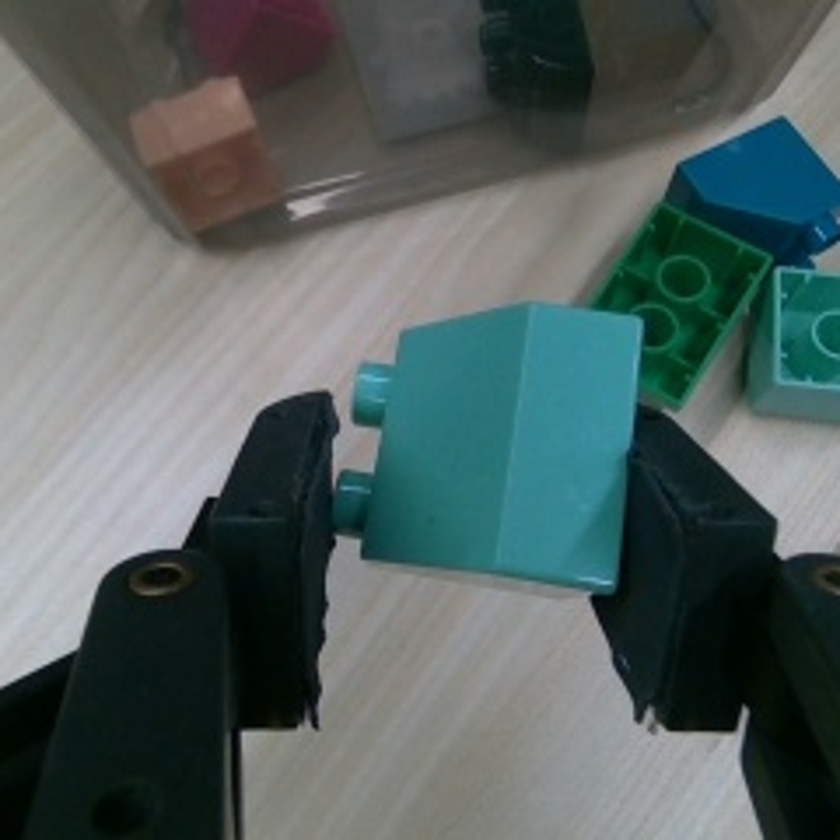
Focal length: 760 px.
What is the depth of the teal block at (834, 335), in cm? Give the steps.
Actual span ≈ 3.6 cm
Edges: (834, 274), (834, 421)
Apparent span = 421 − 274 = 147 px
Distance from the camera = focal length × actual span ÷ apparent span = 760 × 3.6 ÷ 147 = 18.6 cm
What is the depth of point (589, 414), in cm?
7.9
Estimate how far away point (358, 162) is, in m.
0.203
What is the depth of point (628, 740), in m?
0.174
